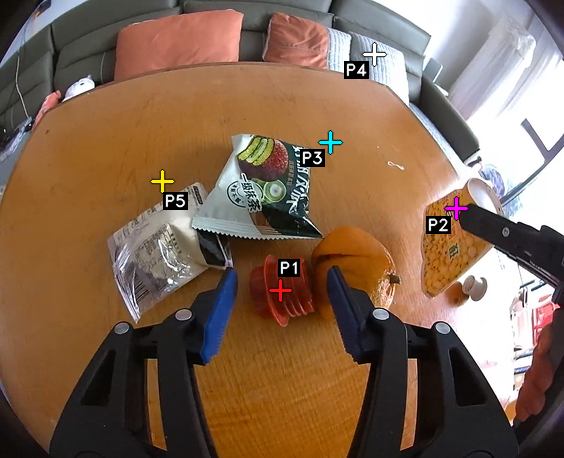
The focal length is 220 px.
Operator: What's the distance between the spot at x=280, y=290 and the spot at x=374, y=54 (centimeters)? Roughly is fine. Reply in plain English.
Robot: approx 120 cm
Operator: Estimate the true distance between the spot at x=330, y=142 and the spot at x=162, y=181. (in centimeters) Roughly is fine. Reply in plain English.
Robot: Around 19 cm.
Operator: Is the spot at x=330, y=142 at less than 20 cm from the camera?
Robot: No.
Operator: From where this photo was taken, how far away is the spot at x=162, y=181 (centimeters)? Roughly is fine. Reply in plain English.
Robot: 17 cm, roughly.
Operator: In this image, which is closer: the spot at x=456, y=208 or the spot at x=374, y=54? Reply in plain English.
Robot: The spot at x=456, y=208 is closer.
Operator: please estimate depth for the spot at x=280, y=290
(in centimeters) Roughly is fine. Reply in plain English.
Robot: The spot at x=280, y=290 sits about 12 cm away.
